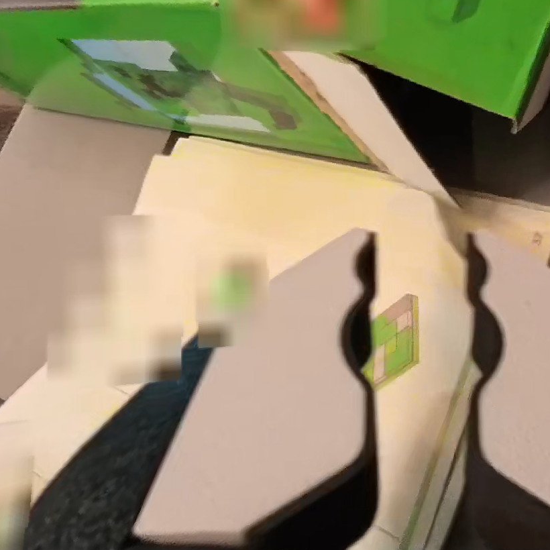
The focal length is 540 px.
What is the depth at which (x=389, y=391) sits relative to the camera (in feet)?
0.51

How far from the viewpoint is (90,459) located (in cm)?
8.0

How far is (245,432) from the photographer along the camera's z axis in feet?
0.26

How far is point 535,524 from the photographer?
0.06 metres

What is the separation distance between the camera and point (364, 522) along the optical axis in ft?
0.25

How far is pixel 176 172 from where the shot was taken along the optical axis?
25.3cm

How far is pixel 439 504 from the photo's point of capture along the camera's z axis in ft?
0.45

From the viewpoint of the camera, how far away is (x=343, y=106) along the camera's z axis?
0.14m

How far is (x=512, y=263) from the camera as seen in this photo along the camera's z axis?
0.338 feet
